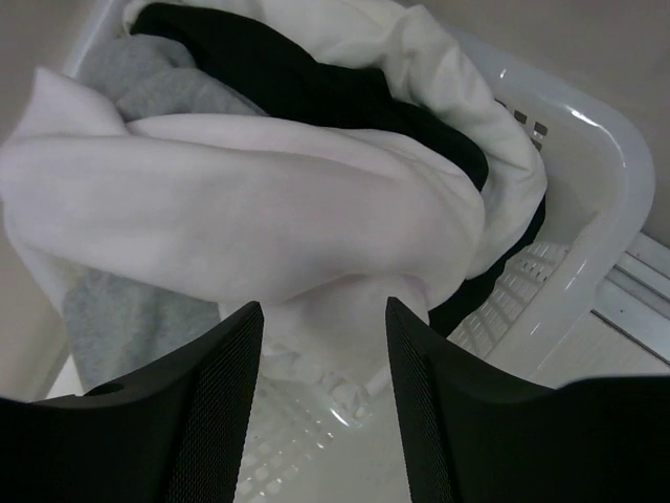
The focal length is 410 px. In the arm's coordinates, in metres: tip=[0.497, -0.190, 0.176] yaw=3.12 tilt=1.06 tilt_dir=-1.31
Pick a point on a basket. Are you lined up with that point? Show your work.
Basket: pixel (306, 455)
Spot straight below the gripper: (360, 307)
Error right in the image: about -0.098 m
Error up in the image: about -0.112 m
Image right, in the arm's axes = (cos(yaw), sin(yaw)) = (cos(3.12), sin(3.12)) = (-1.000, 0.022)
Image up, in the arm's axes = (-sin(yaw), cos(yaw)) = (-0.022, -1.000)
Move = error right * image right + error up * image up = -0.098 * (-1.000, 0.022) + (-0.112) * (-0.022, -1.000) = (0.100, 0.110) m
New position = tip + move = (0.497, -0.190) + (0.100, 0.110) = (0.597, -0.080) m
Distance to move = sqrt(0.100^2 + 0.110^2) = 0.149 m
Lined up (within 0.02 m)? 0.149 >= 0.02, so no
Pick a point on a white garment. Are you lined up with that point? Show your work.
White garment: pixel (319, 224)
Spot straight below the gripper: (360, 307)
Error right in the image: about -0.002 m
Error up in the image: about 0.031 m
Image right, in the arm's axes = (cos(yaw), sin(yaw)) = (cos(3.12), sin(3.12)) = (-1.000, 0.022)
Image up, in the arm's axes = (-sin(yaw), cos(yaw)) = (-0.022, -1.000)
Move = error right * image right + error up * image up = -0.002 * (-1.000, 0.022) + 0.031 * (-0.022, -1.000) = (0.001, -0.031) m
New position = tip + move = (0.497, -0.190) + (0.001, -0.031) = (0.498, -0.221) m
Distance to move = sqrt(0.001^2 + (-0.031)^2) = 0.031 m
Lined up (within 0.02 m)? 0.031 >= 0.02, so no
